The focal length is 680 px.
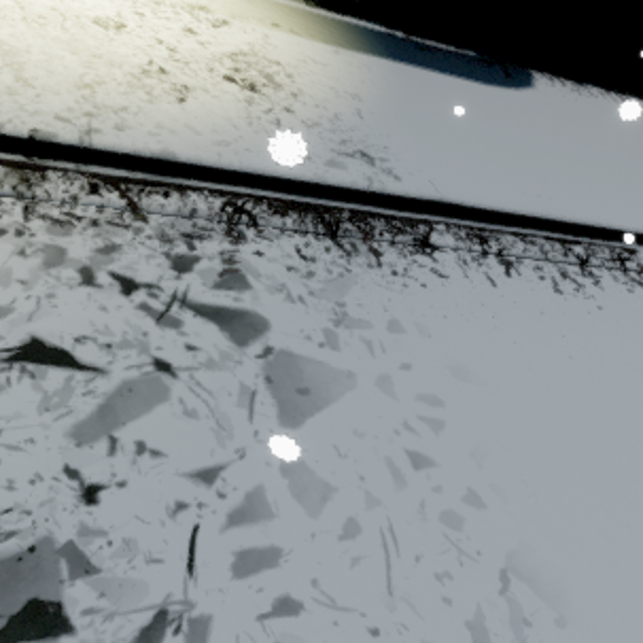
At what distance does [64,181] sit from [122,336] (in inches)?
55.7

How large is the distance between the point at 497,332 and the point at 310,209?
185 cm

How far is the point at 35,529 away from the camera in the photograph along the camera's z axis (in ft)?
10.5

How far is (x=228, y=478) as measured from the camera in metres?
3.73

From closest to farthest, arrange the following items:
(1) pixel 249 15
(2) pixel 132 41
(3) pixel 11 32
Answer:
(3) pixel 11 32 < (2) pixel 132 41 < (1) pixel 249 15

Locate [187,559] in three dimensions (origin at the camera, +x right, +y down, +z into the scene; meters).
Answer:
(-0.62, 1.08, 3.35)

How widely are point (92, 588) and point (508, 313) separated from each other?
392 centimetres

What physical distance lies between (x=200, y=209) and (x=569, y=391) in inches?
125

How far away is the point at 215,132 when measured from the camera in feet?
18.6

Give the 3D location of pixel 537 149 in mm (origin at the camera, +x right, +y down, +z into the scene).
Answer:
(2682, -2153, 8108)

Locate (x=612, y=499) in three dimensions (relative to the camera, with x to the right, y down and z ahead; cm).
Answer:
(195, 116, 465)

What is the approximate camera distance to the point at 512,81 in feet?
32.2

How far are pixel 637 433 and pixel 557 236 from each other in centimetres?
248

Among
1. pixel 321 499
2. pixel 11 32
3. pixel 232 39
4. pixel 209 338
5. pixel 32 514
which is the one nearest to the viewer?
pixel 32 514

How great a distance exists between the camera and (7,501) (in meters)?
3.25

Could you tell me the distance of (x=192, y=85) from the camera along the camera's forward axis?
612cm

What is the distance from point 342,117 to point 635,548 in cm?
458

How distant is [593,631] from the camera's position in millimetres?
3872

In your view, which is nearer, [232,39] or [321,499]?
[321,499]

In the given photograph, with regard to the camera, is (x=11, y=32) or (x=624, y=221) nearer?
(x=11, y=32)

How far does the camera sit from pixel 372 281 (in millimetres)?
5414

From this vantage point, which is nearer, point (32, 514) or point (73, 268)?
point (32, 514)

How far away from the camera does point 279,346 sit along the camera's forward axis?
4541mm
